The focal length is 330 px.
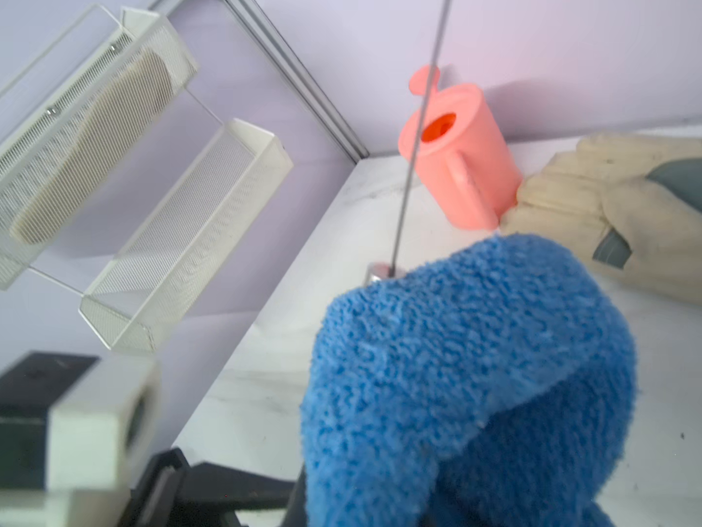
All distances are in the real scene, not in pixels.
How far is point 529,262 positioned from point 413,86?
15.94 inches

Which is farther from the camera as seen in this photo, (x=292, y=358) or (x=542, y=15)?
(x=292, y=358)

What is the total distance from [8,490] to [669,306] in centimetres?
35.7

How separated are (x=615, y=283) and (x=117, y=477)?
328 mm

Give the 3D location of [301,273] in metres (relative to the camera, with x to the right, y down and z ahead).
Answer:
(-0.089, 0.015, 0.590)

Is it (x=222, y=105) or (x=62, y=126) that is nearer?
(x=62, y=126)

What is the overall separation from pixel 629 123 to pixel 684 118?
4.2 cm

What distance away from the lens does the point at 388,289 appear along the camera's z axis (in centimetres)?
6.9

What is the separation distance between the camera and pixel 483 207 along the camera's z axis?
0.310 m

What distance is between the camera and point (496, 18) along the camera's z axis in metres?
0.338

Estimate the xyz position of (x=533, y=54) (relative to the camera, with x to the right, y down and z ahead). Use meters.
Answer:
(0.196, -0.210, 0.346)

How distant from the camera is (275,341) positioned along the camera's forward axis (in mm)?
524

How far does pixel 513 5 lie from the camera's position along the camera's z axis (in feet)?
1.044

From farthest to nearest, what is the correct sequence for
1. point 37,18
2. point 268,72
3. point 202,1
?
point 268,72 → point 202,1 → point 37,18

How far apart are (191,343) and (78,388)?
53.9 centimetres

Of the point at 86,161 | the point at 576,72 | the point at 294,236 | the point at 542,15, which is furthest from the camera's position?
the point at 294,236

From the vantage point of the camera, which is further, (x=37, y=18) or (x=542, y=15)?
(x=37, y=18)

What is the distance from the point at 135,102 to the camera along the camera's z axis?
0.380 metres

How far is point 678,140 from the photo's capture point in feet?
0.899

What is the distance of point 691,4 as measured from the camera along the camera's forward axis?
0.806 ft

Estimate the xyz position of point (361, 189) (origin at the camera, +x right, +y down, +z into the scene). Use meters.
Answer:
(0.020, -0.131, 0.612)

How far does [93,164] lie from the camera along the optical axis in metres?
0.373

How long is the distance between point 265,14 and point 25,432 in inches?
24.51
